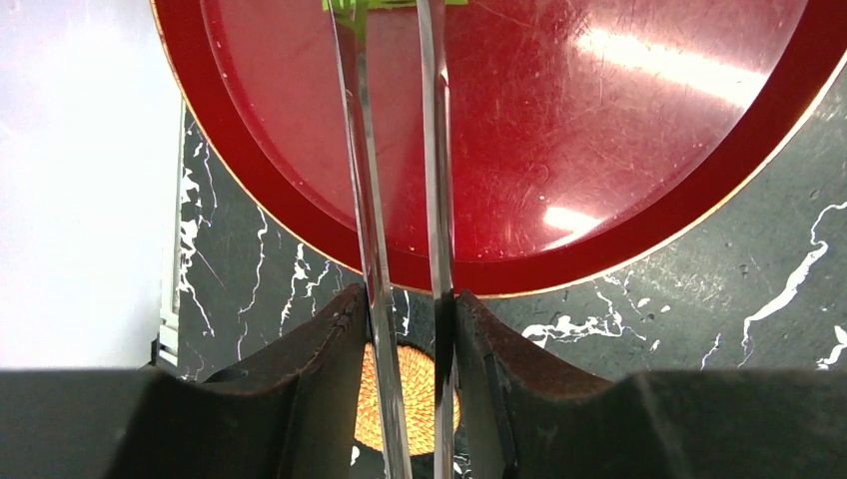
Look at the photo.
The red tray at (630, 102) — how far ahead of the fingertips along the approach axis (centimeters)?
9.3 cm
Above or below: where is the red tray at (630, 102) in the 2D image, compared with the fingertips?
above
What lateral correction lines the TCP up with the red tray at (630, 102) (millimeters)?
right: 100 mm
